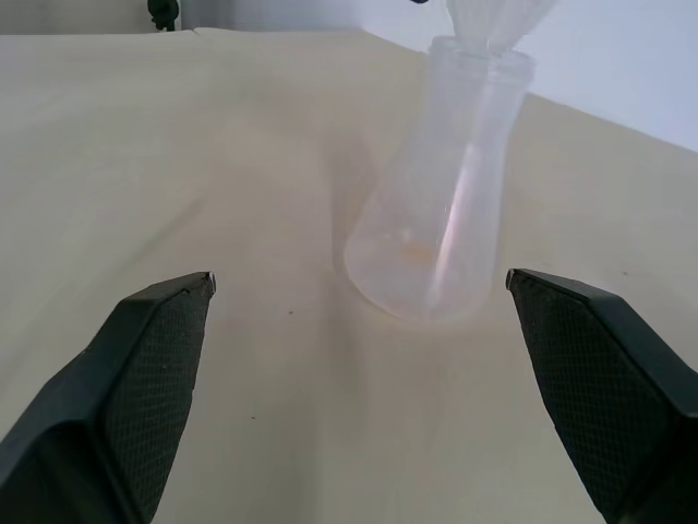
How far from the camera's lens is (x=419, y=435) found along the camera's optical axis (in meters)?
0.164

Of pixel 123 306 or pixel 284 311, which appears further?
pixel 284 311

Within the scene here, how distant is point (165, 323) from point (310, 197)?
217mm

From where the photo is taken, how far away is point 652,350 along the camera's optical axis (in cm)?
6.4

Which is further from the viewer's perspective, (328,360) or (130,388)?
(328,360)

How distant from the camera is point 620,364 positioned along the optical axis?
6.4 centimetres

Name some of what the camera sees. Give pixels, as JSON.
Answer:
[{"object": "clear funnel", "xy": [491, 16]}]

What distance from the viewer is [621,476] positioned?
64 millimetres

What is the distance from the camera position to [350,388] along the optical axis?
17.8 centimetres

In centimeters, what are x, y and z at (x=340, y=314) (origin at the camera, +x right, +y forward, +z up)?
(-0.1, 20.9, -2.6)

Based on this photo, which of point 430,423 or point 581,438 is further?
point 430,423

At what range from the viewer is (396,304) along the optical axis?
21.7 centimetres

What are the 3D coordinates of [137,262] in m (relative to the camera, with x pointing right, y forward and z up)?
(-0.106, 0.221, 0.000)

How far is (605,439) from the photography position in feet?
0.219

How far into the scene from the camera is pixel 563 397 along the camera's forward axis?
79 mm

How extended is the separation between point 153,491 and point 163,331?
0.026 metres

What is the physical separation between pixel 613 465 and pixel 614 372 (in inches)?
0.57
